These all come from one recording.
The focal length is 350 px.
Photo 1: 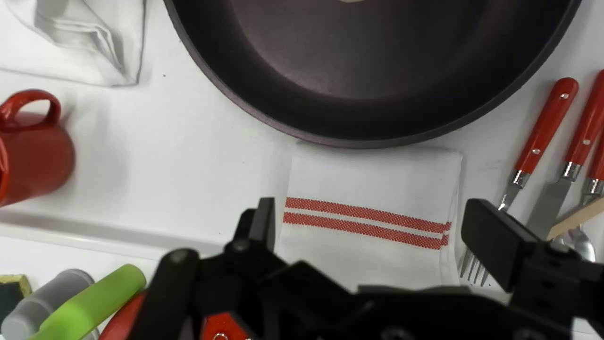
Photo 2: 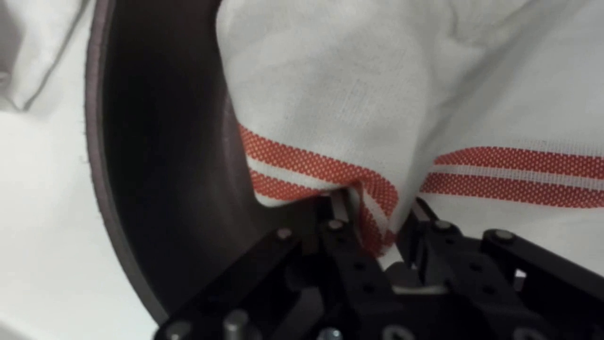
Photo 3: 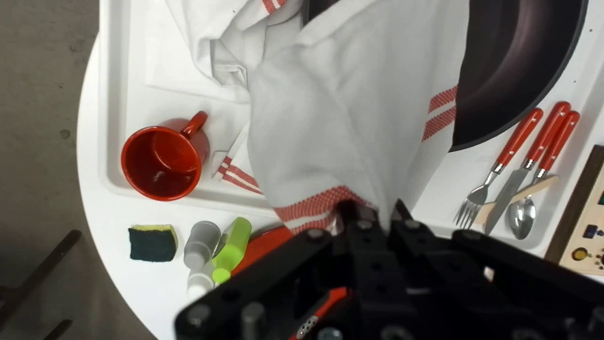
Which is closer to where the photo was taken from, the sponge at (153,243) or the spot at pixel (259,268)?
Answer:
The spot at pixel (259,268).
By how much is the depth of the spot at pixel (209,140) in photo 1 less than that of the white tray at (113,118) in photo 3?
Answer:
129 mm.
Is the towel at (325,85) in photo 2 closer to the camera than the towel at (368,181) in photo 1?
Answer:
Yep.
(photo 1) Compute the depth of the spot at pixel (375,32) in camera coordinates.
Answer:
Around 294 mm.
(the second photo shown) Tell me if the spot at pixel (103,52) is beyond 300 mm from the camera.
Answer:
Nope.
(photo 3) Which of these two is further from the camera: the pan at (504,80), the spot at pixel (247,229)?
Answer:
The spot at pixel (247,229).
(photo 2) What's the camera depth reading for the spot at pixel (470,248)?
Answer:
Around 118 mm.
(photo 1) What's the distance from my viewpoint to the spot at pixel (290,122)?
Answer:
Around 268 mm.
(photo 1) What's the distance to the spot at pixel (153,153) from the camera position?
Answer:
Around 326 mm.
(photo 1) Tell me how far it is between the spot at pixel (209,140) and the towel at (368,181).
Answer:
Around 150 mm.
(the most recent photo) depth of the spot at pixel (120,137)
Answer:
Around 465 mm.
